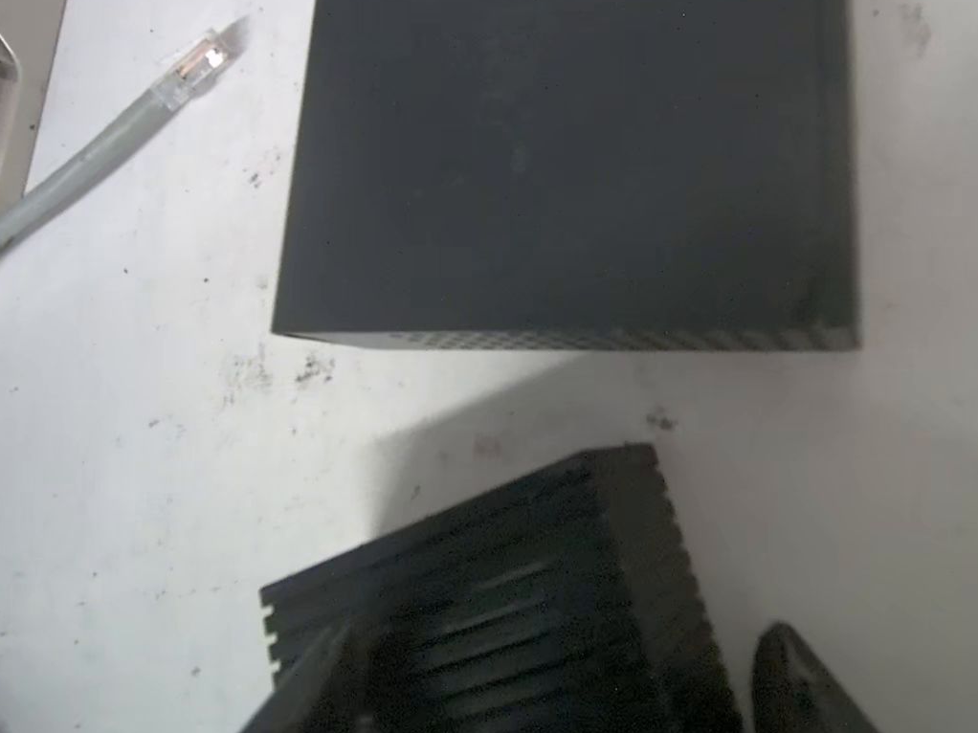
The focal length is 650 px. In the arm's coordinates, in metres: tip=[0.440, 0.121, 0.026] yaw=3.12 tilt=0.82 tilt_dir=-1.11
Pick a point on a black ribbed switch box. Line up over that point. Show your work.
Black ribbed switch box: at (573, 143)
Where the gripper would land: (554, 658)
Offset right in the picture ≈ 0.007 m
Offset up in the picture ≈ 0.071 m
Picture right, in the arm's axes = (cos(yaw), sin(yaw)) = (cos(3.12), sin(3.12)) = (-1.000, 0.022)
Picture up, in the arm's axes = (-sin(yaw), cos(yaw)) = (-0.022, -1.000)
Move = offset right × picture right + offset up × picture up = 0.007 × (-1.000, 0.022) + 0.071 × (-0.022, -1.000) = (-0.009, -0.071) m
Target = tip + move = (0.440, 0.121) + (-0.009, -0.071) = (0.431, 0.050) m
Length of the move = √((-0.009)² + (-0.071)²) = 0.072 m
Already lined up (within 0.02 m)? 0.072 ≥ 0.02, so no
